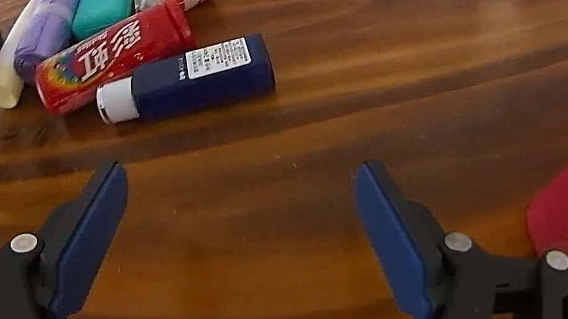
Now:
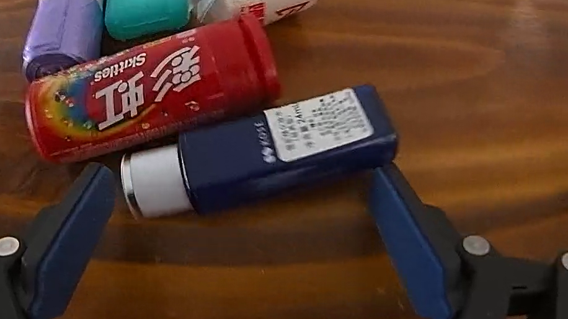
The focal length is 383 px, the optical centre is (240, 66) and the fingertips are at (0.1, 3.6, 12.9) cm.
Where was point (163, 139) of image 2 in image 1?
[121, 77]
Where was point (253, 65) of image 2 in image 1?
[175, 29]
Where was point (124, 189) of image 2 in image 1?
[99, 107]
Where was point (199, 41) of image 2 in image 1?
[139, 18]
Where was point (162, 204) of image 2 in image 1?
[122, 115]
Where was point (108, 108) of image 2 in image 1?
[86, 66]
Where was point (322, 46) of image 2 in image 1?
[232, 15]
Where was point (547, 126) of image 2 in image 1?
[411, 36]
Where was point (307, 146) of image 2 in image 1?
[207, 69]
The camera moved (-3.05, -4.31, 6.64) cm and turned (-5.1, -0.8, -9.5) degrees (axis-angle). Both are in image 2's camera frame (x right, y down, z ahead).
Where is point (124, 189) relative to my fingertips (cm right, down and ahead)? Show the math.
In image 1: (99, 107)
Lens distortion: noticeable, but triangulation still works here
With the camera's turn undone = (99, 107) rotated by (5.1, 0.8, 9.5) degrees = (103, 50)
Parallax in y = 50 − 189 = -139 px
Pixels from centre = 50 − 66 = -16 px
Depth = (focal length × move down − pixels from centre × move ahead) ÷ parallax = (383 × (-4.31) − (-16) × 6.64) ÷ (-139) = (-1650.73 − (-106.24)) ÷ (-139) = -1544.49 ÷ (-139) = 11.1 cm
Right of the camera ≈ -3.6 cm
Down from the camera ≈ 3.8 cm
From the fingertips = (right, down, depth) − fingertips = (-3.6, 3.8, 11.1) − (0.1, 3.6, 12.9) = (-3.7, 0.2, -1.8) cm
Between the fingers? maybe
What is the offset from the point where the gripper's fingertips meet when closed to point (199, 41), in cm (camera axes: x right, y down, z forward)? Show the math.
In image 1: (139, 18)
Lens distortion: small
With the camera's turn undone = (139, 18) rotated by (5.1, 0.8, 9.5) degrees = (155, -33)
Parallax in y = -33 − 41 = -74 px
Pixels from centre = -33 − 66 = -99 px
Depth = (focal length × move down − pixels from centre × move ahead) ÷ parallax = (383 × (-4.31) − (-99) × 6.64) ÷ (-74) = (-1650.73 − (-657.36)) ÷ (-74) = -993.37 ÷ (-74) = 13.4 cm
Right of the camera = (x − centre x) × depth ÷ focal length = (199 − 240) × 13.4 ÷ 383 = -1.4 cm
Down from the camera = (y − centre y) × depth ÷ focal length = (41 − 66) × 13.4 ÷ 383 = -0.9 cm
From the fingertips = (right, down, depth) − fingertips = (-1.4, -0.9, 13.4) − (0.1, 3.6, 12.9) = (-1.5, -4.5, 0.5) cm
Between the fingers? no
